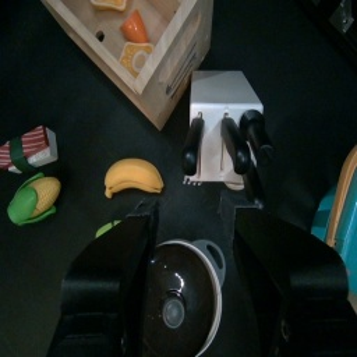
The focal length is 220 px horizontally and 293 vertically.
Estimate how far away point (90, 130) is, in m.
0.354
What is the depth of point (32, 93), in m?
0.370
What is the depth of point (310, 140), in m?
0.320
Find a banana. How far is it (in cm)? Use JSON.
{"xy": [133, 177], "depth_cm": 31.4}
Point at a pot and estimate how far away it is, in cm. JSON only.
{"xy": [181, 300], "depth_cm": 25.2}
